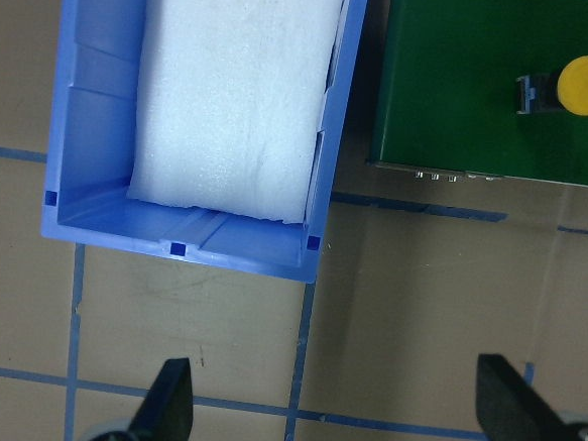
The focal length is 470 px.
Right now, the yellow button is 10.2 inches from the gripper tips.
